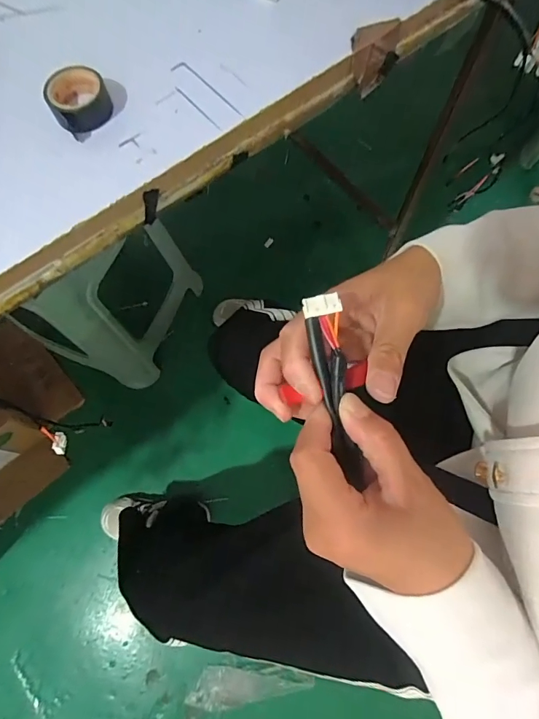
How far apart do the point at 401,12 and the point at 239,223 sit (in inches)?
31.32

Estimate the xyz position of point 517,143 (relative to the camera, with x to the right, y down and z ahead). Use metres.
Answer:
(0.694, -0.604, 1.153)

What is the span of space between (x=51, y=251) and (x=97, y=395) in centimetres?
85.0

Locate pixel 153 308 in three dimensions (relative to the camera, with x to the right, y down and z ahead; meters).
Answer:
(-0.321, -0.140, 1.140)

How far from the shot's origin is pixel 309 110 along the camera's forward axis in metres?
0.33

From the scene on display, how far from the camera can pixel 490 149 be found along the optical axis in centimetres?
118.7

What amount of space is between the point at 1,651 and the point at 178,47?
1.16 m

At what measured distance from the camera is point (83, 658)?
876 millimetres

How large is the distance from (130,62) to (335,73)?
12.47 inches

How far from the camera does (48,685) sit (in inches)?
34.08

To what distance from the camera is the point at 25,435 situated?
0.96 meters

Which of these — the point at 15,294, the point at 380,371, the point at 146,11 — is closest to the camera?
the point at 380,371

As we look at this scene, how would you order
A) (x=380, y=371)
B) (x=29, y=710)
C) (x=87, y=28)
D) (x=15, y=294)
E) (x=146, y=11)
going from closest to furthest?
(x=380, y=371)
(x=15, y=294)
(x=146, y=11)
(x=87, y=28)
(x=29, y=710)

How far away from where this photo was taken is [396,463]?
20.4 cm

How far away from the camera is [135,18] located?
44.8 cm

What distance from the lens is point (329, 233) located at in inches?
46.00

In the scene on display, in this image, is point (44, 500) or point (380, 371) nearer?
point (380, 371)

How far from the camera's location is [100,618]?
0.90m

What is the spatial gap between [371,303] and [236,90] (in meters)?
0.39

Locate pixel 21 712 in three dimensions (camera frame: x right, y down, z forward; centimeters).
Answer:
(-51.3, 73.0, 85.2)

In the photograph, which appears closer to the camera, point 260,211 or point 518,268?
point 518,268

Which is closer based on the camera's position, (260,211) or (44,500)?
(44,500)

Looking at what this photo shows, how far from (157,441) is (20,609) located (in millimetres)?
453
